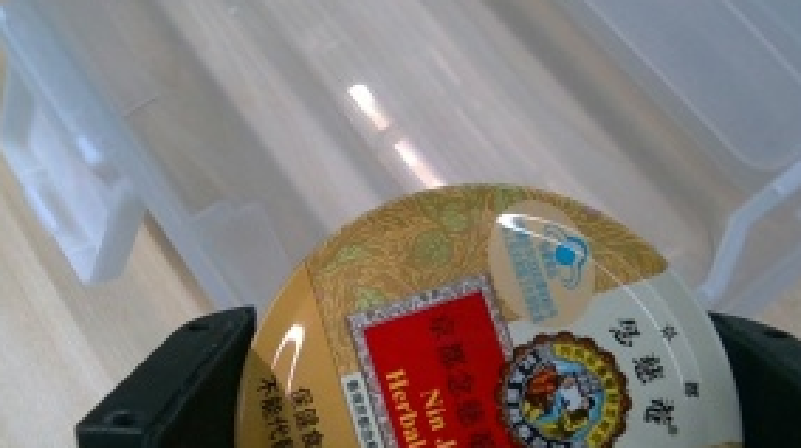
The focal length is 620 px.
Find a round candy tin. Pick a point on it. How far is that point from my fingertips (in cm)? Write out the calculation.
Where the fingertips would meet: pixel (462, 334), depth ~ 11.2 cm
Round candy tin: pixel (492, 438), depth ~ 7.8 cm
Ahead = object depth - fingertip depth = 7.8 - 11.2 = -3.4 cm
Right of the fingertips ~ 0.1 cm
Down from the fingertips ~ 1.1 cm
Straight-line distance = sqrt(ahead**2 + right**2 + down**2) = sqrt((-3.4)**2 + 0.1**2 + 1.1**2) = 3.6 cm
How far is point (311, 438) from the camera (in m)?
0.080
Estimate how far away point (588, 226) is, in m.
0.083
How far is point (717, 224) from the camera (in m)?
0.271
